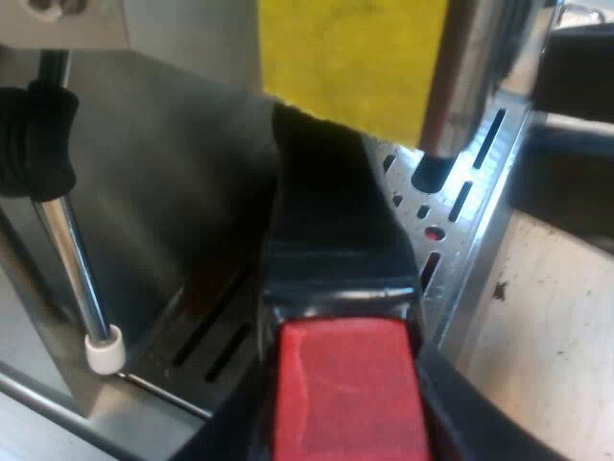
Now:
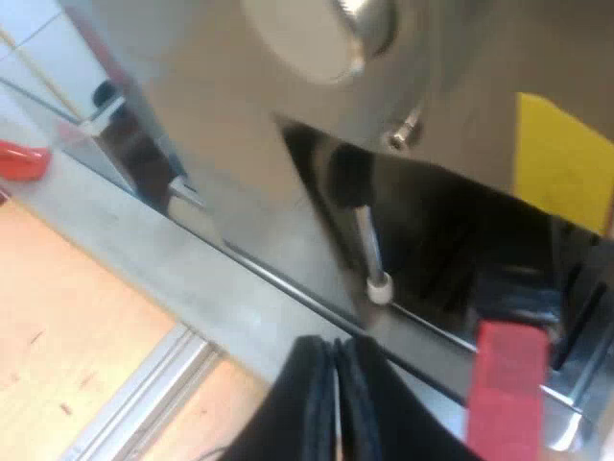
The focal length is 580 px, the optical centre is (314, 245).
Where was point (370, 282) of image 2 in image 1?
[87, 340]
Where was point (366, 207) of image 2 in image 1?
[59, 201]
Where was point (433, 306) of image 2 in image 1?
[188, 376]
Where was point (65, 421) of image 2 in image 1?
out of view
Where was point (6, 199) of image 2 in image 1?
out of view
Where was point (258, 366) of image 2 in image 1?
out of view
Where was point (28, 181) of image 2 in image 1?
out of view
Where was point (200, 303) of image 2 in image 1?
out of view
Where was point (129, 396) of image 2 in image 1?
out of view
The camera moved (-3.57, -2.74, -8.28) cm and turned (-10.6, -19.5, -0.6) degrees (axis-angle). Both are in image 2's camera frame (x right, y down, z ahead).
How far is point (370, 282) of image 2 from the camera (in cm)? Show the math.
Same point in image 1: (87, 340)
Lens distortion: small
Without the rotation = (87, 340) rotated by (10.6, 19.5, 0.6) degrees = (297, 227)
Disparity in x = 297 - 370 = -73 px
Pixels from centre = 297 - 314 = -17 px
Depth = (focal length * move right - pixels from centre * move ahead) / disparity = (580 * (-3.57) - (-17) * (-8.28)) / (-73) = (-2070.6 - 140.76) / (-73) = -2211.36 / (-73) = 30.3 cm
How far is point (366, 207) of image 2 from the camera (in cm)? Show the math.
Same point in image 1: (59, 201)
Lens distortion: small
Without the rotation = (59, 201) rotated by (10.6, 19.5, 0.6) degrees = (268, 96)
Disparity in y = 96 - 207 = -111 px
Pixels from centre = 96 - 245 = -149 px
Depth = (focal length * move down - pixels from centre * move ahead) / disparity = (580 * (-2.74) - (-149) * (-8.28)) / (-111) = (-1589.2 - 1233.72) / (-111) = -2822.92 / (-111) = 25.4 cm
